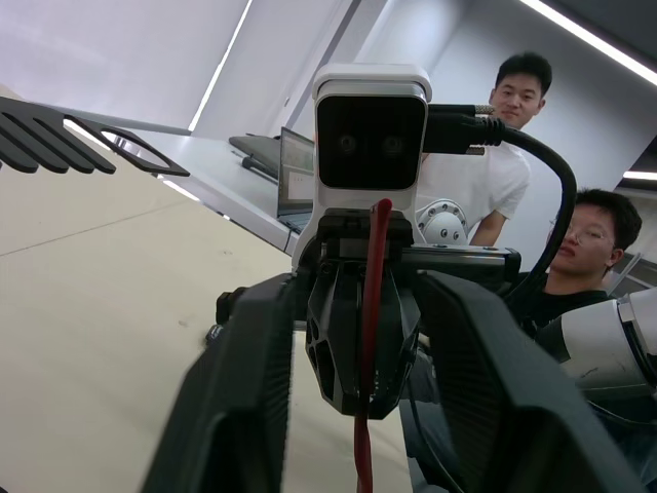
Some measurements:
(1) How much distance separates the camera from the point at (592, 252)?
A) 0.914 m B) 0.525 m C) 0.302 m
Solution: A
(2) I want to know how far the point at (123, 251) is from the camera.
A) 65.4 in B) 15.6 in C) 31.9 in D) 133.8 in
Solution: B
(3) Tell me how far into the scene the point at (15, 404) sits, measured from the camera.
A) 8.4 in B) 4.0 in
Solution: A
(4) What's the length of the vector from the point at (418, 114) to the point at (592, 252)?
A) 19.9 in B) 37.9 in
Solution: B
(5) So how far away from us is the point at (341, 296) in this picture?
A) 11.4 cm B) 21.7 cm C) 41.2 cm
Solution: A
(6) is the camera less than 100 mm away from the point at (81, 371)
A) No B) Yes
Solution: A
